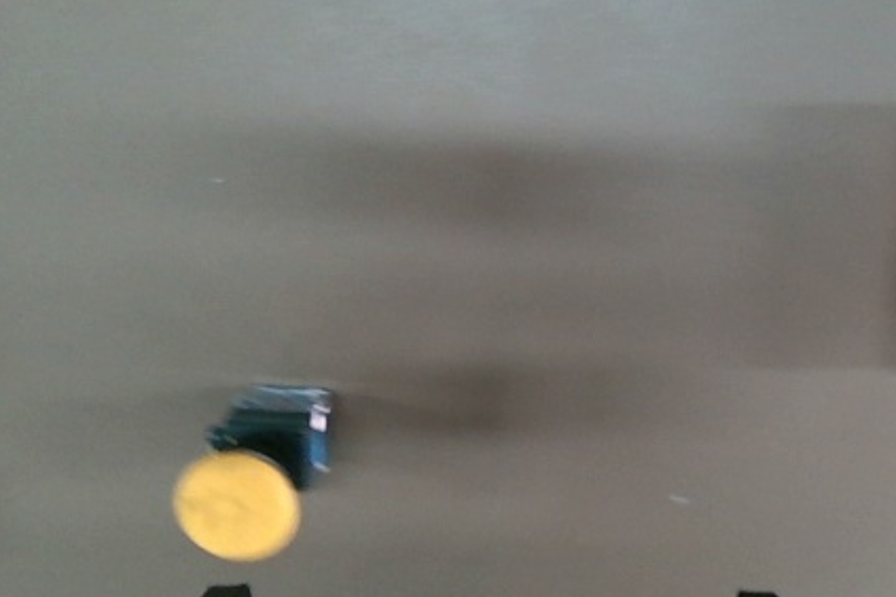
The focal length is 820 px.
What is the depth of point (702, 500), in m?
0.37
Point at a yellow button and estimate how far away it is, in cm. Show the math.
Location: (238, 507)
Endpoints: (174, 505), (299, 505)
Size in pixels = 299 - 174 = 125 px
Actual size ≈ 4.0 cm
Depth = focal length * actual size / size in pixels = 820 * 4.0 / 125 = 26.2 cm
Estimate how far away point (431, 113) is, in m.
0.32
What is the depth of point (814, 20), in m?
0.32
